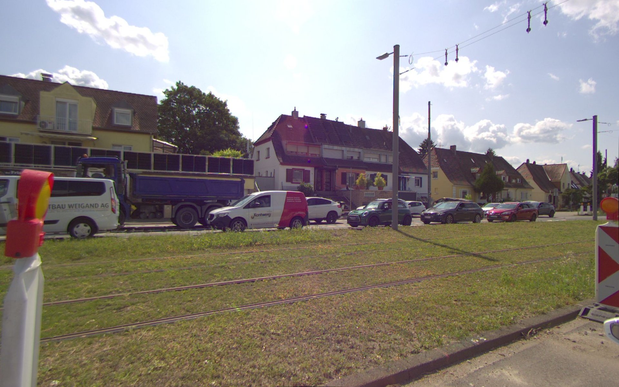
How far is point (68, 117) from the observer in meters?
23.9

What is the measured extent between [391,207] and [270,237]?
7106mm

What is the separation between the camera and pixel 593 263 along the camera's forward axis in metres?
4.31

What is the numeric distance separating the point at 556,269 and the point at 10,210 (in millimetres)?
13985

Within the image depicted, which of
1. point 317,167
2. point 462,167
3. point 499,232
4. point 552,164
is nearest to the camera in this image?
point 499,232

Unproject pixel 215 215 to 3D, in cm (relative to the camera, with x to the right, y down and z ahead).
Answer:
(-380, 76, 1257)

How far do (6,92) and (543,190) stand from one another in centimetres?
7874

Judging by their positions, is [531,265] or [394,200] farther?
[394,200]

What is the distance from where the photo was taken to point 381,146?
41.0 metres

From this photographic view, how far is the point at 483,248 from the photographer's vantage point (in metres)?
9.88

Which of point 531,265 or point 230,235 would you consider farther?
point 230,235

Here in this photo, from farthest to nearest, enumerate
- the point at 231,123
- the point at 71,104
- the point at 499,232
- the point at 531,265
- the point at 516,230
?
the point at 231,123 → the point at 71,104 → the point at 516,230 → the point at 499,232 → the point at 531,265

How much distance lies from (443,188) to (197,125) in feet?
124

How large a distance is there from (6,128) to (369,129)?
3719 centimetres

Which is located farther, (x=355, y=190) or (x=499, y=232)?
(x=355, y=190)

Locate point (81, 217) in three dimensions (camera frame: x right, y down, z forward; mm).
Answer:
(-7413, 671, 10217)

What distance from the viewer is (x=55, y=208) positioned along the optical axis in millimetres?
9852

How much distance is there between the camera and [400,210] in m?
17.4

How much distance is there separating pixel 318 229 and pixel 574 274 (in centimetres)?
800

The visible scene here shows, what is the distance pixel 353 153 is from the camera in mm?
38955

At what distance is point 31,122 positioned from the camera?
22975 mm

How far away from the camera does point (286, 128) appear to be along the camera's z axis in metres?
36.5

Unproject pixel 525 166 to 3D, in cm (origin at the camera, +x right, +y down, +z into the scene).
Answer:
(4417, -582, 6563)
